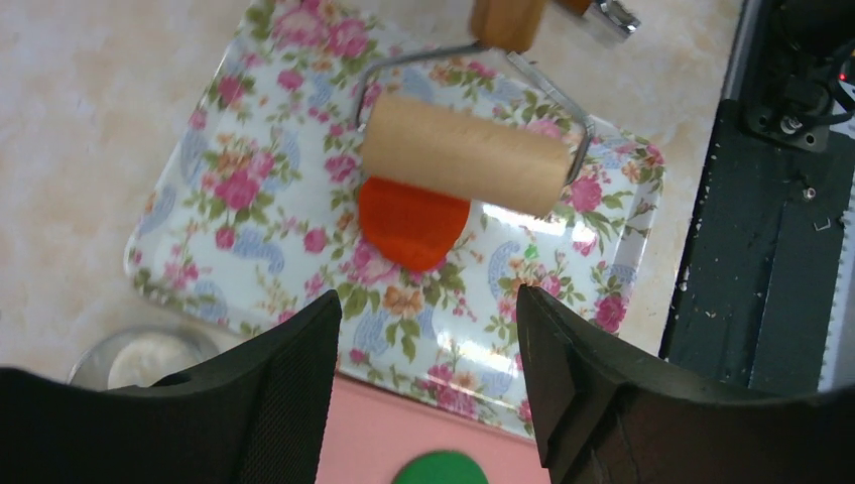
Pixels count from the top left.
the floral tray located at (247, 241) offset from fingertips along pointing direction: 0.091 m
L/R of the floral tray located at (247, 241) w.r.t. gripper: Left
